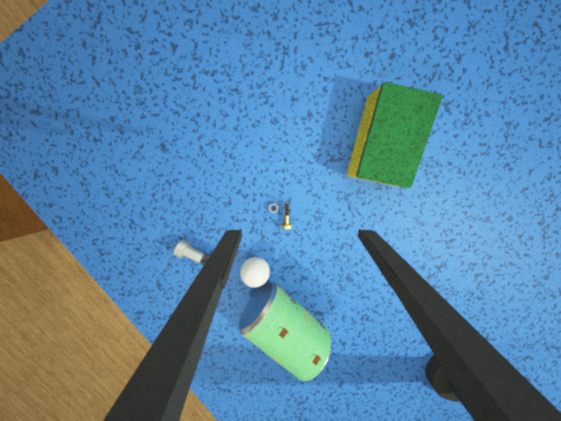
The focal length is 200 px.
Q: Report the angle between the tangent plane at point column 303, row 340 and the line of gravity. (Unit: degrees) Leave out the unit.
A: 52
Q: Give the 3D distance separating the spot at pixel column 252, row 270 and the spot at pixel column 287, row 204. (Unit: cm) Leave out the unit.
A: 9.7
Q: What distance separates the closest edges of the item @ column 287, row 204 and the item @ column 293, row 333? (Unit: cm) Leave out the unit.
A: 7.7
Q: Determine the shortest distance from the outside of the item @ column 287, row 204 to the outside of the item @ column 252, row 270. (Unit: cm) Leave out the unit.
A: 5.1
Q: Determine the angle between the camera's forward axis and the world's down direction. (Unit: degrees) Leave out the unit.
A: 12
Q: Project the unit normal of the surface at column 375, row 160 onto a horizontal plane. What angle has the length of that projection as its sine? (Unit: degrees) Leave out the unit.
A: 0
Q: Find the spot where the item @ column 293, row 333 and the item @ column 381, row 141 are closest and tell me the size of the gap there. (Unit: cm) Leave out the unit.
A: 17.2
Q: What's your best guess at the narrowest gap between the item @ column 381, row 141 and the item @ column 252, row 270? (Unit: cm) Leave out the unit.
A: 16.0
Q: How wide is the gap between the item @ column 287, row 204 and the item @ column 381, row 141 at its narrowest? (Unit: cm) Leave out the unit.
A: 8.5
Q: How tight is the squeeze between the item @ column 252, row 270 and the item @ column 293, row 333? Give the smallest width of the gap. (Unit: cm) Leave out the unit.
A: 0.8
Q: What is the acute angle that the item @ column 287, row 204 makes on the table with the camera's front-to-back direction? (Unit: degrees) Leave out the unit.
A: 3
